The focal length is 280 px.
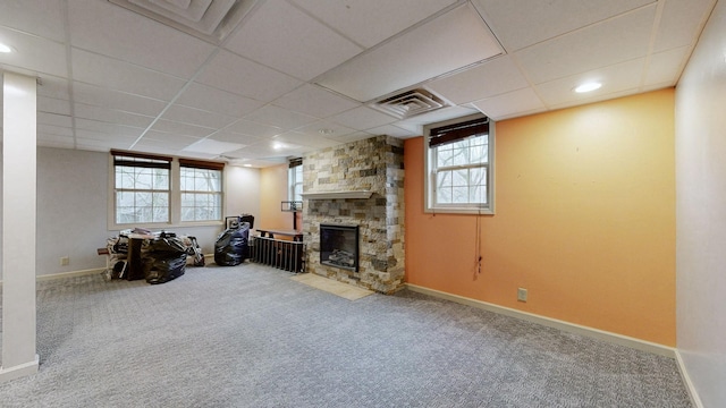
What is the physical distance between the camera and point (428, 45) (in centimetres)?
186

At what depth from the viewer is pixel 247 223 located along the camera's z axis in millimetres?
6629

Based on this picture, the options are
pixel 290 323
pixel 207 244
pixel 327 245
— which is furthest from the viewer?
pixel 207 244

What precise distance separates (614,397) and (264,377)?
247 cm

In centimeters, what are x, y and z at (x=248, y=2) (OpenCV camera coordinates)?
(-61, -107, 149)

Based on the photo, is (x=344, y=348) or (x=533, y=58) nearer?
(x=533, y=58)

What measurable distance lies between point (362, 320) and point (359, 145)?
259 centimetres

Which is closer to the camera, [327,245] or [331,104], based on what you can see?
[331,104]

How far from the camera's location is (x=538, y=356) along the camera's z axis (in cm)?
242

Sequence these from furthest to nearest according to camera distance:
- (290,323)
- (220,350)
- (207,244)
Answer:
(207,244), (290,323), (220,350)

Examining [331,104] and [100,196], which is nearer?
[331,104]

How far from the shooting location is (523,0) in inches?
56.9

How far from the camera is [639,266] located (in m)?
2.55

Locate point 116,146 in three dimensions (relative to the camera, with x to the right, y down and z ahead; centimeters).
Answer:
(-444, -103, 505)

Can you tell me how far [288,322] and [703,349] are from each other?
327 centimetres

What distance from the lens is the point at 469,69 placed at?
2186mm

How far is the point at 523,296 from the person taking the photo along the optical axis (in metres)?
3.18

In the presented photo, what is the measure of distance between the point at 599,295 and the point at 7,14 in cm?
483

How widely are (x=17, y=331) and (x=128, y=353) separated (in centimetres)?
75

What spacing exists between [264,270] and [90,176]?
12.0 ft

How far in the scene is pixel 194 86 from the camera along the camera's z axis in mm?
2502

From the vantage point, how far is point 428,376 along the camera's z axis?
214cm

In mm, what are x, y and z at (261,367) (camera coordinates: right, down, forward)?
(-813, 1312, 2248)
